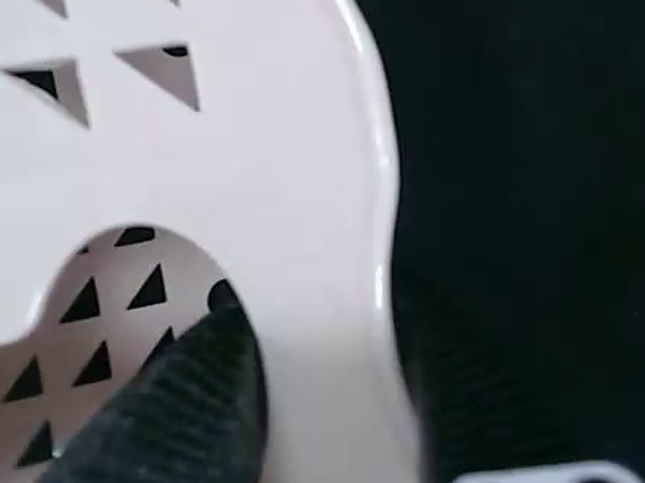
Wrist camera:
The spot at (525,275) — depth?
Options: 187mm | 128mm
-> 187mm
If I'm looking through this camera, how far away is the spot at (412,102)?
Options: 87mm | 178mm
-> 178mm
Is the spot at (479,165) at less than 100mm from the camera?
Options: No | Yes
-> No
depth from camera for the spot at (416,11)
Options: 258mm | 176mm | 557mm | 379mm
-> 176mm
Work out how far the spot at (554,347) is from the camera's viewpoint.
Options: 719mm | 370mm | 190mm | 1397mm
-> 190mm
